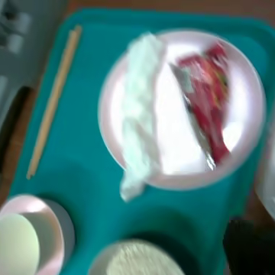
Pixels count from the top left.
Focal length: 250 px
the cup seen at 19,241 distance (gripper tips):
21.9 cm
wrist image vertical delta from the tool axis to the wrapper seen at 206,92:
0.2 cm up
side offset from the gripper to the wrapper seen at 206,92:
11.2 cm to the right
